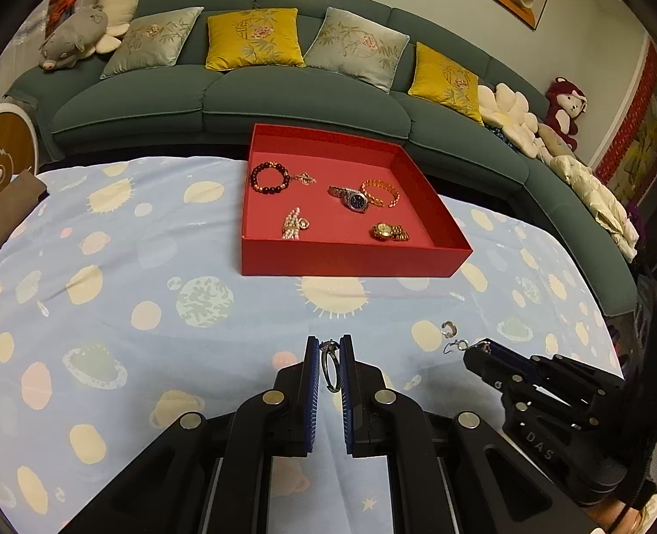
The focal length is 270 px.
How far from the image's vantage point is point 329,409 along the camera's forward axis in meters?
0.18

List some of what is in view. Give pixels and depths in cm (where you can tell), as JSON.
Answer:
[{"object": "bead bracelet", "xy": [268, 178]}, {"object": "red tray", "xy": [352, 261], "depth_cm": 24.6}, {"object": "gold bangle", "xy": [380, 192]}, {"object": "gold watch", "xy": [389, 231], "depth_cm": 30.7}, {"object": "hoop earring", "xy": [329, 369]}, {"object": "green sofa", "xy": [287, 96], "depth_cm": 71.8}]

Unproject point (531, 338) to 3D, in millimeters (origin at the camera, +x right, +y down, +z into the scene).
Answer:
(270, 92, 274)

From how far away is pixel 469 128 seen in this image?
927 mm

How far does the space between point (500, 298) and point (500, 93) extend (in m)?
1.56

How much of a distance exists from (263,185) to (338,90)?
27.90 inches

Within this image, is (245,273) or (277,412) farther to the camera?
(245,273)

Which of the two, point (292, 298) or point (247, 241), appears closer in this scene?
point (247, 241)

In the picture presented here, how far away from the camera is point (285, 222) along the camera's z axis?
0.926 ft

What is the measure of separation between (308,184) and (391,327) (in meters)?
0.22

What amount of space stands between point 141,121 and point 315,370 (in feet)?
3.16

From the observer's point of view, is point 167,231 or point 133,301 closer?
point 133,301

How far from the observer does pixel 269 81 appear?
734 mm

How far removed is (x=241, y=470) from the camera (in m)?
0.05

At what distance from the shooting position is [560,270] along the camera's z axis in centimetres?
42.2

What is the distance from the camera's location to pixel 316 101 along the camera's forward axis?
29.13 inches

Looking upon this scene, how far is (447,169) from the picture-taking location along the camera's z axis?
94.0 cm

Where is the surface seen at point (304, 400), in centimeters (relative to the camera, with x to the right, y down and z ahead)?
(-0.8, 4.2, 7.7)
